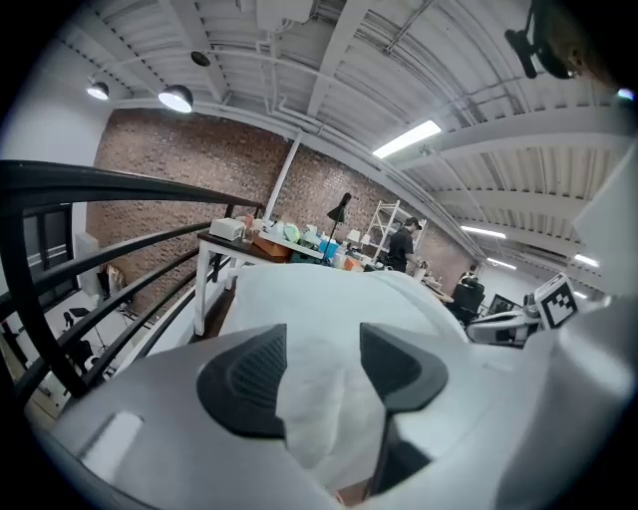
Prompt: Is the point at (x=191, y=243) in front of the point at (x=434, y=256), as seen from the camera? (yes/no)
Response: yes

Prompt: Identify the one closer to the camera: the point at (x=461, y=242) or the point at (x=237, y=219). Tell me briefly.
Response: The point at (x=237, y=219) is nearer the lens.

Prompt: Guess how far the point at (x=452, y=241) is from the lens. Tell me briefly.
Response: It's about 4.21 m away.

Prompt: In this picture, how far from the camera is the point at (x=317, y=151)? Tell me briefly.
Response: The camera is 2.66 m from the point at (x=317, y=151).

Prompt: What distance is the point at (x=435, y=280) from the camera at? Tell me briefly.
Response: That's 3.99 m.

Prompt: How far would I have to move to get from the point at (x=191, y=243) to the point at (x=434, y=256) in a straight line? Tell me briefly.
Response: The distance is about 6.33 m.

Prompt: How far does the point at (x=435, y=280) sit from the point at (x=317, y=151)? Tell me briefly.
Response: Somewhere around 4.75 m.

